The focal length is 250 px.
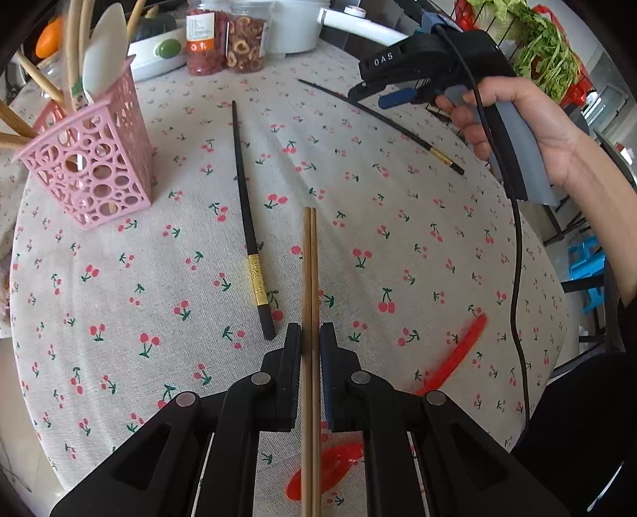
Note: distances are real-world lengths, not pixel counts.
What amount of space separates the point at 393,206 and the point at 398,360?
0.409 feet

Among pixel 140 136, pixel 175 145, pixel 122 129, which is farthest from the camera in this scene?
pixel 175 145

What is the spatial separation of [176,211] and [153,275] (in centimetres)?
5.1

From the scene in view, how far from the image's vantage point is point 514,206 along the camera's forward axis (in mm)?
128

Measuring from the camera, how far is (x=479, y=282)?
0.18 m

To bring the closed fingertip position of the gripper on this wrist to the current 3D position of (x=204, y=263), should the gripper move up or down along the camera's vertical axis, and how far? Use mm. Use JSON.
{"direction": "up", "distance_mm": 38}

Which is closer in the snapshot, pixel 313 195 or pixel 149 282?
pixel 149 282

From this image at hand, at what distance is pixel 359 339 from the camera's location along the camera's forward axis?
145 millimetres

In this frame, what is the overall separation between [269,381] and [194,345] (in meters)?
0.07

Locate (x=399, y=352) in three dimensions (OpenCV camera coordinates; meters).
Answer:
(0.057, 0.055, 0.145)

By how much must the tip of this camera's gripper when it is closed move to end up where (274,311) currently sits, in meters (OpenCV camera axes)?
(-0.021, -0.009, 0.012)

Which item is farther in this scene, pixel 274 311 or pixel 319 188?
pixel 319 188

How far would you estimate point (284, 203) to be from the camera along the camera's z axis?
17.4 cm

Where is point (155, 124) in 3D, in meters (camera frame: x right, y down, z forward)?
(-0.164, -0.152, 0.185)

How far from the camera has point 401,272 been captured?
17.0 centimetres

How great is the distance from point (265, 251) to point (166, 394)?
0.11 m

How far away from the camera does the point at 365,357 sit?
14.0 cm

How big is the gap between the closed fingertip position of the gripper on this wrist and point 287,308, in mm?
23

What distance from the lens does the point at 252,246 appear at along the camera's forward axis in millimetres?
151

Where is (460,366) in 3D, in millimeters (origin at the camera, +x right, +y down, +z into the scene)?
(111, 73, 146)

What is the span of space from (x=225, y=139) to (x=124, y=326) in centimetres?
17.6

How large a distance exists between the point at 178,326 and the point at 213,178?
11.4cm

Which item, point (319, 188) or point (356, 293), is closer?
point (356, 293)

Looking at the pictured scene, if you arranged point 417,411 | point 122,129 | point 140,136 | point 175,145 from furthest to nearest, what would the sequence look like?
1. point 175,145
2. point 140,136
3. point 122,129
4. point 417,411

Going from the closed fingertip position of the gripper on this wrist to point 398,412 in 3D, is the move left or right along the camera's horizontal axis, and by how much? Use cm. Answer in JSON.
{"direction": "right", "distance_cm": 2.5}

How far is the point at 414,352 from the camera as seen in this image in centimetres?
14.7

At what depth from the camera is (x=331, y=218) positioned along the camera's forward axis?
17.7cm
